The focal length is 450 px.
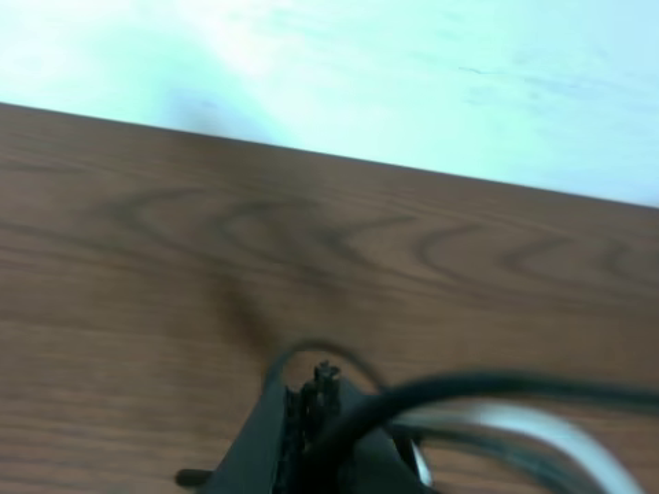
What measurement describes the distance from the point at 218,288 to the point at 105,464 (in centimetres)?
15.4

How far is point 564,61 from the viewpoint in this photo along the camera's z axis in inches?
14.97

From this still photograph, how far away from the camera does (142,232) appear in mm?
384

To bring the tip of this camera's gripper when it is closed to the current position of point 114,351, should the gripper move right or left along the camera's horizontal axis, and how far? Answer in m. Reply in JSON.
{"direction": "left", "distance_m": 0.161}

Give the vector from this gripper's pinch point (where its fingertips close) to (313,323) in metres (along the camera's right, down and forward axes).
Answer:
(-0.009, 0.033, 0.299)

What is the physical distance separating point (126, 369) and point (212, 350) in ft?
0.214

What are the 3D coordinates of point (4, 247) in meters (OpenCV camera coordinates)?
(-0.262, 0.001, 0.345)

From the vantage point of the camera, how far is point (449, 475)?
1.213ft

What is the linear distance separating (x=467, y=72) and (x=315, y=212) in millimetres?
186

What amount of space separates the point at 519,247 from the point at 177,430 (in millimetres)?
392

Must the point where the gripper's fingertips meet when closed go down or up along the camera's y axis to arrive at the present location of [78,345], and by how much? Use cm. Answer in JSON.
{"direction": "down", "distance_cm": 4.1}

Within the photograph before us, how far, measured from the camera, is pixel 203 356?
0.354 meters

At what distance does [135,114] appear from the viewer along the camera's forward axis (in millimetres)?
423

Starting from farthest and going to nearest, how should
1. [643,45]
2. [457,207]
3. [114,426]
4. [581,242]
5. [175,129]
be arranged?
1. [581,242]
2. [457,207]
3. [175,129]
4. [643,45]
5. [114,426]

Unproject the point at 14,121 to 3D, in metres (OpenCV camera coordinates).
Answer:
(-0.292, -0.116, 0.395)

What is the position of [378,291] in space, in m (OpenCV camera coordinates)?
(0.045, 0.042, 0.427)

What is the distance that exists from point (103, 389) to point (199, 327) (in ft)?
0.273

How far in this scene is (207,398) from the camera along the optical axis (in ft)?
1.119

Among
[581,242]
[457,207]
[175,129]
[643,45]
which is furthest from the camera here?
[581,242]

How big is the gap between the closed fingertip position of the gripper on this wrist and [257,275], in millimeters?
309

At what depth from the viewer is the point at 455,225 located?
1.606 feet

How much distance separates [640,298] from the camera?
1.706ft

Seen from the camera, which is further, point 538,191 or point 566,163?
point 538,191

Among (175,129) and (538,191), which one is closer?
(175,129)

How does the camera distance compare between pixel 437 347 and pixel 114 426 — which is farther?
pixel 437 347

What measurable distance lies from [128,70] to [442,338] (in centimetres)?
37.2

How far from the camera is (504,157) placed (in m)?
0.494
